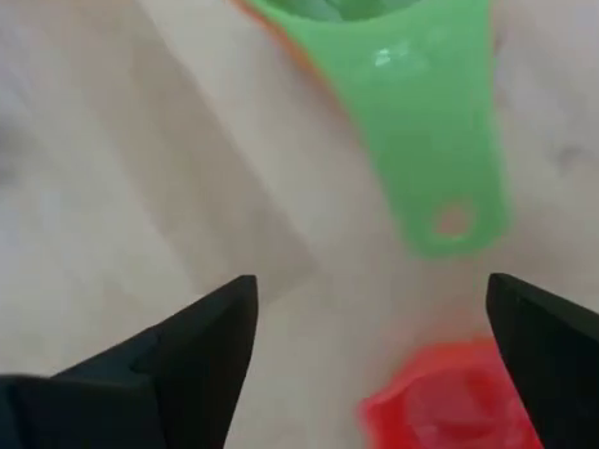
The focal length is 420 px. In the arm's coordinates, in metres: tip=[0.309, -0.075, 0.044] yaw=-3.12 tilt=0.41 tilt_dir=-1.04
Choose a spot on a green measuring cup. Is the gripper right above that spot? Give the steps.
Green measuring cup: pixel (393, 41)
Where the gripper would land: (386, 268)
Error right in the image ≈ 0.005 m
Error up in the image ≈ 0.064 m
Image right, in the arm's axes = (cos(yaw), sin(yaw)) = (cos(-3.12), sin(-3.12)) = (-1.000, -0.022)
Image up, in the arm's axes = (-sin(yaw), cos(yaw)) = (0.022, -1.000)
Move = error right × image right + error up × image up = 0.005 × (-1.000, -0.022) + 0.064 × (0.022, -1.000) = (-0.004, -0.064) m
New position = tip + move = (0.309, -0.075) + (-0.004, -0.064) = (0.305, -0.139) m
Distance to move = √((-0.004)² + (-0.064)²) = 0.064 m
Lined up (within 0.02 m)? 0.064 ≥ 0.02, so no
